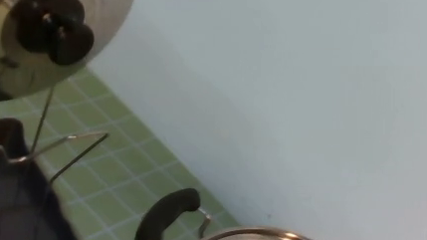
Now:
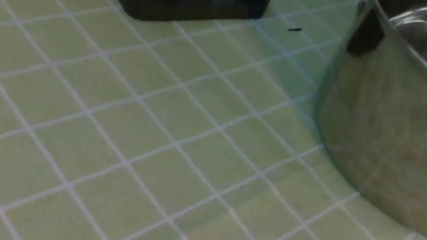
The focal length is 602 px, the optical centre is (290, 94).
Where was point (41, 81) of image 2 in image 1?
out of view
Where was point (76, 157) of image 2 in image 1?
out of view
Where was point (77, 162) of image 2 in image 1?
out of view
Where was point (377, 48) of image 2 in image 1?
out of view
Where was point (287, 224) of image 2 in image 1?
out of view
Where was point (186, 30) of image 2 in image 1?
out of view
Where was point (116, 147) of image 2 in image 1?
out of view
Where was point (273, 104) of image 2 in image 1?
out of view
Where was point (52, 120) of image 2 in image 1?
out of view
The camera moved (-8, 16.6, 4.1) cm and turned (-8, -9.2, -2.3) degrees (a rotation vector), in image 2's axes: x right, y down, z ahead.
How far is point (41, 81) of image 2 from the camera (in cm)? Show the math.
Same point in image 1: out of view, so can't triangulate
Estimated depth ≈ 42.2 cm
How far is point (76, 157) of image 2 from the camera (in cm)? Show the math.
Same point in image 1: out of view, so can't triangulate
Estimated depth ≈ 39.0 cm
